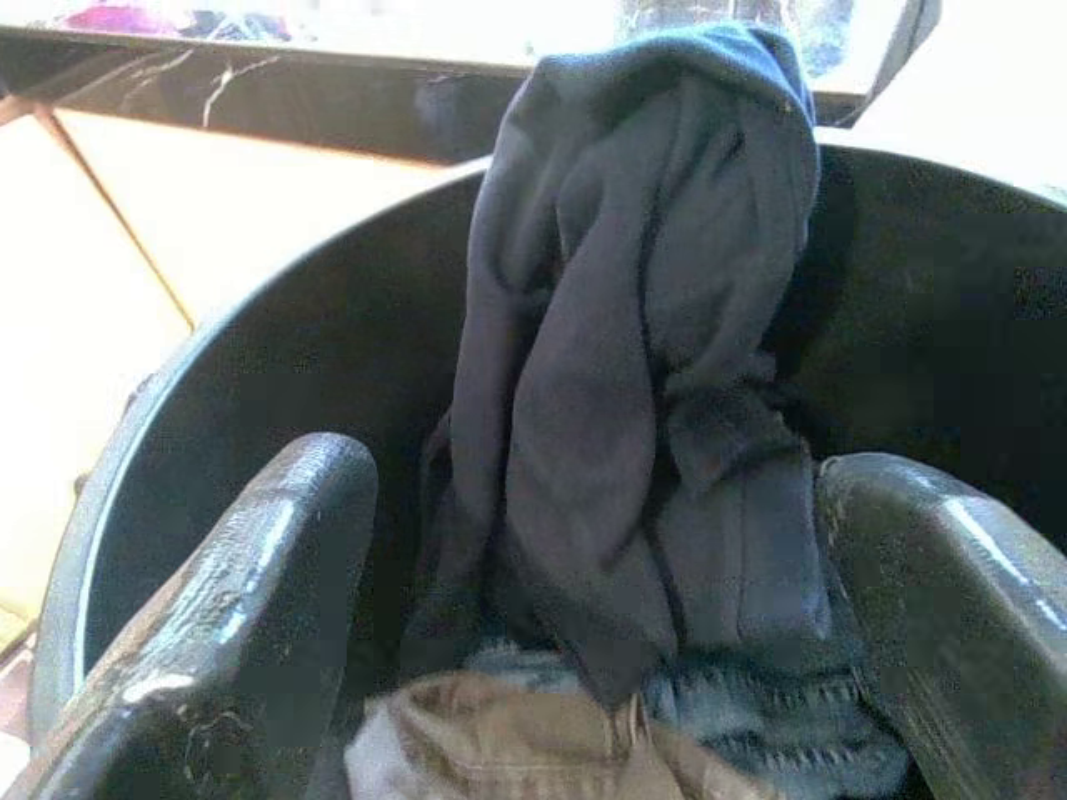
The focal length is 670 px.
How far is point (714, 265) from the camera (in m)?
0.180
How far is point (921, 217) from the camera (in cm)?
22.7
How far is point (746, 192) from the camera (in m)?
0.171
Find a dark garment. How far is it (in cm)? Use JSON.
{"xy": [617, 474], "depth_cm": 20.2}
